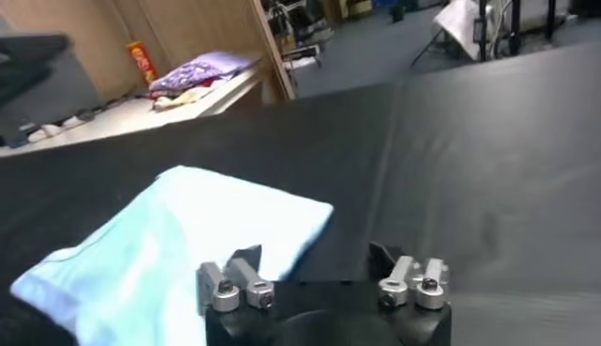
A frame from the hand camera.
Q: Distance of the shirt at (179, 240) relative to the spot at (475, 179), in millimetres? Digits only.
A: 287
Q: How far away does the shirt at (179, 240) sit from the point where this was shot, in millimetres? Digits only.
A: 292
Q: Which is at a greater distance from the camera, the spot at (55, 228) or the spot at (475, 179)?
A: spot at (55, 228)
Q: Given the spot at (307, 105) and the spot at (405, 100), return the one closer to the camera.
A: spot at (405, 100)
Q: How far from the spot at (405, 100) is the spot at (466, 133), in millimetres? Digits only.
A: 157
